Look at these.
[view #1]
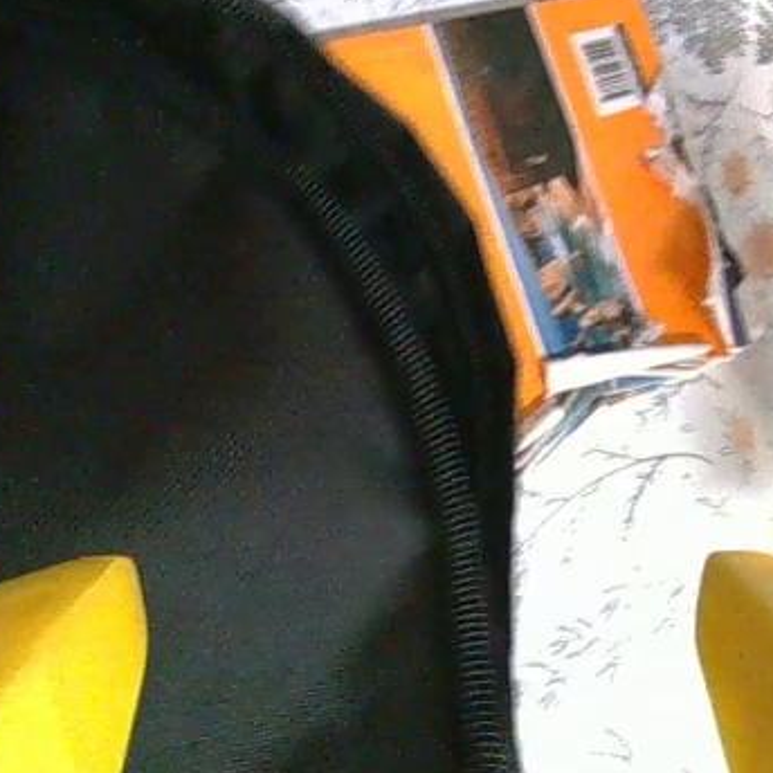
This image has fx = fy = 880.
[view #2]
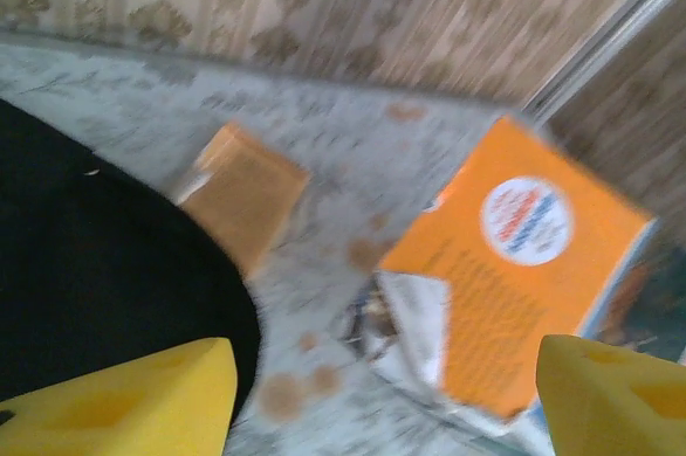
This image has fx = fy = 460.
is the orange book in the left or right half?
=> Right
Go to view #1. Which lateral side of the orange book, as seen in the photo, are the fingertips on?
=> Left
